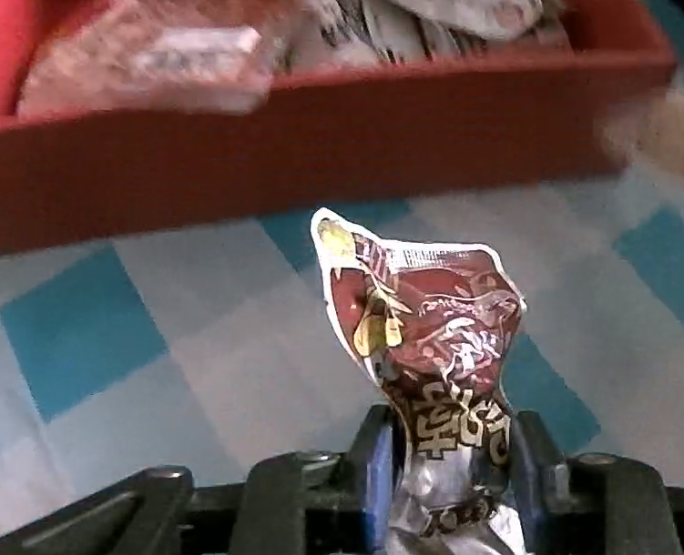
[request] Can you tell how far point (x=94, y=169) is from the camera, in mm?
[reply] approximately 227 millimetres
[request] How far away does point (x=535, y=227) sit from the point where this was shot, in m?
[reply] approximately 0.263 metres
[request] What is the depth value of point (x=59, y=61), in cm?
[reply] approximately 21.6 centimetres
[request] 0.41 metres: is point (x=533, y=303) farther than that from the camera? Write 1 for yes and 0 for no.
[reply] 0
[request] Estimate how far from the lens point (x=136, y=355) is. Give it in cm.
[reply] approximately 23.7 centimetres
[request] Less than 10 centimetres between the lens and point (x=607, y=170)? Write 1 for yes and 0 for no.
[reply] 0
